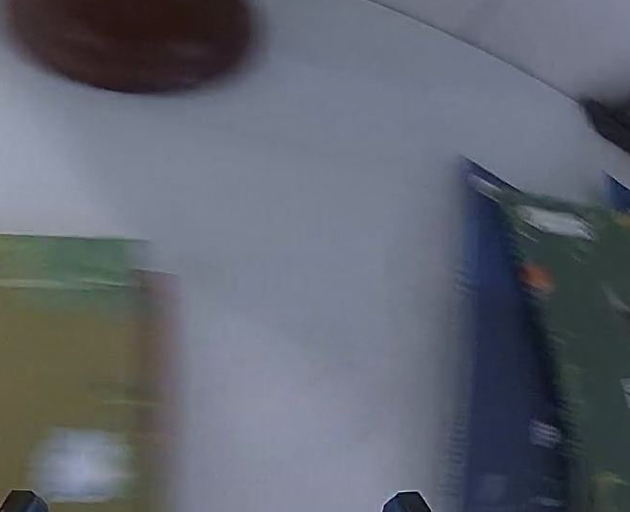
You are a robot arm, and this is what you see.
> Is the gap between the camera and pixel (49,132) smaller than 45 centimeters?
Yes.
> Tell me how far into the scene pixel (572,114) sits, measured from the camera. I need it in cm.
44
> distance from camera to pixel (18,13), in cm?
22
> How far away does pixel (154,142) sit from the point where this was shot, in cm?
23
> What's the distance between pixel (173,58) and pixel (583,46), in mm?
332
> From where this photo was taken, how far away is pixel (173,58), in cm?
25
